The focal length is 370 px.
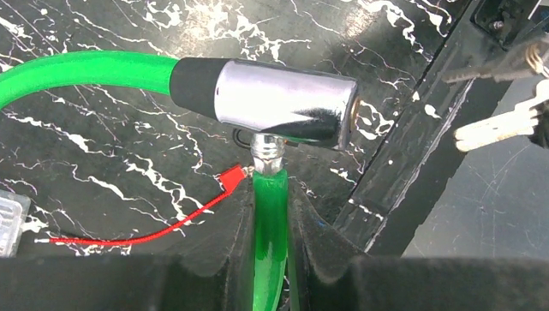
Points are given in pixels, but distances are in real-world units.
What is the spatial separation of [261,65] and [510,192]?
58.3 centimetres

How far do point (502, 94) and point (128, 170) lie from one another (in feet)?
1.723

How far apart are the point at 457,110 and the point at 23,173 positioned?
0.578m

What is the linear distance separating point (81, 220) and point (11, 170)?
0.103 meters

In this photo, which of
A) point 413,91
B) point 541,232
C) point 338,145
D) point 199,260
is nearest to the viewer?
point 199,260

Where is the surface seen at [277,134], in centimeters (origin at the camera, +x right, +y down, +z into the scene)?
(0.1, -0.6, 10.7)

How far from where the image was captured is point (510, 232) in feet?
1.871

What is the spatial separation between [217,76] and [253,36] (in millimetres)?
377

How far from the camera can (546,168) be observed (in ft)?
1.828

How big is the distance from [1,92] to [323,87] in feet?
0.347

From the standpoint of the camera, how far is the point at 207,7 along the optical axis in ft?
1.464

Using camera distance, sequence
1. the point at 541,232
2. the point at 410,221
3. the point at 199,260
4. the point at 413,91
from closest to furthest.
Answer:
the point at 199,260, the point at 413,91, the point at 410,221, the point at 541,232

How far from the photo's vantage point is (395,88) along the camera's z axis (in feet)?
1.638

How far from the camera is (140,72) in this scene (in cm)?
11.3

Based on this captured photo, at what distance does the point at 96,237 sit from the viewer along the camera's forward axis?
0.484 m

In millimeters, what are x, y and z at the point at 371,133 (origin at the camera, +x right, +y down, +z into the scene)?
(133, -31, 506)

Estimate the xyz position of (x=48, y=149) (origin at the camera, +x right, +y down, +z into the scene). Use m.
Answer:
(-0.278, -0.007, 0.454)

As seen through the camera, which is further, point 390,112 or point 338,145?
point 390,112

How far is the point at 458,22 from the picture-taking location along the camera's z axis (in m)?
0.494

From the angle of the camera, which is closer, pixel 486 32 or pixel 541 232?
pixel 486 32

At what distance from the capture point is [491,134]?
0.105m

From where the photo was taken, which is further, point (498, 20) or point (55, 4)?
point (498, 20)

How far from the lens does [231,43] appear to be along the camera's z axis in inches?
18.05
